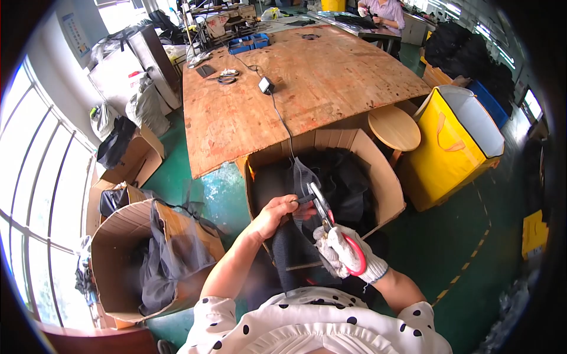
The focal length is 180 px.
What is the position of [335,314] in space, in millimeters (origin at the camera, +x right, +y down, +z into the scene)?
(98, 225, 234)

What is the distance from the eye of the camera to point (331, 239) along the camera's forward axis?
292 mm

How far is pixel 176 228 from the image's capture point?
25.39 inches

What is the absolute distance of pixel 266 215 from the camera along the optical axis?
1.092ft

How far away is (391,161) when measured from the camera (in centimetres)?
73.2

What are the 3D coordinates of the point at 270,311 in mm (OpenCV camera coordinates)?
(-11, 225, 253)

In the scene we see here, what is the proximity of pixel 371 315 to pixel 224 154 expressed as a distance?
54.3 centimetres

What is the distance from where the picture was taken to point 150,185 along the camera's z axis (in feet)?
4.86

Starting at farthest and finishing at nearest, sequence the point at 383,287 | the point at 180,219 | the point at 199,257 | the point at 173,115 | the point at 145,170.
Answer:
the point at 173,115, the point at 145,170, the point at 180,219, the point at 199,257, the point at 383,287

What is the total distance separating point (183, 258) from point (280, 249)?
344 millimetres

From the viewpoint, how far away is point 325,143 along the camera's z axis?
802mm

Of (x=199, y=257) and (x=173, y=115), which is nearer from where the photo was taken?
(x=199, y=257)

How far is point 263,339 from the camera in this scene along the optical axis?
0.19m

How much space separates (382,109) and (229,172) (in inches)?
44.72

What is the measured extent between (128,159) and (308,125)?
6.362ft

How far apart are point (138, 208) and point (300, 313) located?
0.77 metres

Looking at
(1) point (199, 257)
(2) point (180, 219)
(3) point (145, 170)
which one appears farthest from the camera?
(3) point (145, 170)

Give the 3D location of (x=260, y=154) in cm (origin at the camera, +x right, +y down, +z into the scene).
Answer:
(-6.6, -11.1, 75.9)

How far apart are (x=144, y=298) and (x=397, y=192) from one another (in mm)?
1018

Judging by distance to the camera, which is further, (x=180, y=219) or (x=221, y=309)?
(x=180, y=219)

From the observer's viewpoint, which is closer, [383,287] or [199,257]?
[383,287]

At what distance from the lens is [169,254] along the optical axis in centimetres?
49.8

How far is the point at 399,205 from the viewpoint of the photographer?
558 mm
